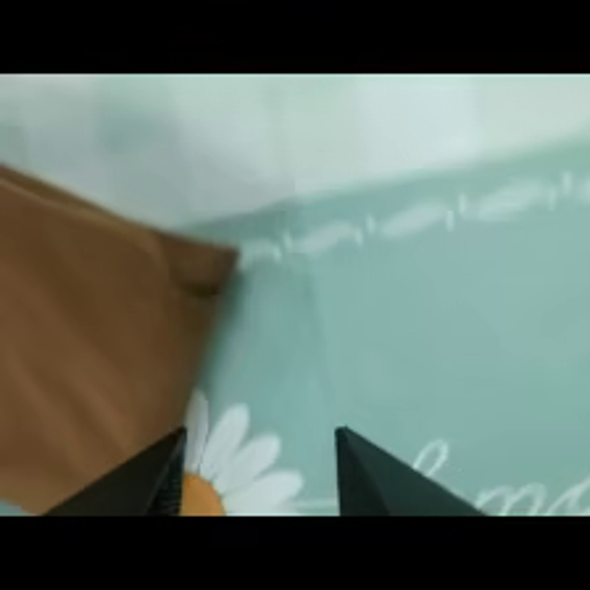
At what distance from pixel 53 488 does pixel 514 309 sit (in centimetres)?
23.6

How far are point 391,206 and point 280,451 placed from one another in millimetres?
115

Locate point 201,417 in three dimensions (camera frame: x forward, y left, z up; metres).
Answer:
(0.279, 0.025, -0.041)

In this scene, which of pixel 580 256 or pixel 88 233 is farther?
pixel 88 233

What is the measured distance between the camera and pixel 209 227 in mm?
270

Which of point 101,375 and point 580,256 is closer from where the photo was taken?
point 580,256

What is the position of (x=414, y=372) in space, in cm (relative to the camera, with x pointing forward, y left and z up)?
(24.2, -6.4, -1.8)

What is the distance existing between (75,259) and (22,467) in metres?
0.113

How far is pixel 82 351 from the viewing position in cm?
29.4

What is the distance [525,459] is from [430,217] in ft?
0.325

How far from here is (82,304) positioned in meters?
0.289

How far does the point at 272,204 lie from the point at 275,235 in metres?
0.014

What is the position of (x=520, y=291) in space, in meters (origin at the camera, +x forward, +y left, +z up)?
(0.226, -0.099, 0.014)

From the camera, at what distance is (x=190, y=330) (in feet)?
0.904

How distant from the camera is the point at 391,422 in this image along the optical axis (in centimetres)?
24.7

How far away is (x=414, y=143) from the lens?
0.779ft

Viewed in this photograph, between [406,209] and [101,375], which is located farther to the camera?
[101,375]

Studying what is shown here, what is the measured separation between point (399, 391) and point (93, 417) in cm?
14.9

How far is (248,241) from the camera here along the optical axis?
0.867ft

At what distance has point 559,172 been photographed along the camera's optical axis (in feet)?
0.722

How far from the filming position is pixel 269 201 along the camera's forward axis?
10.22 inches
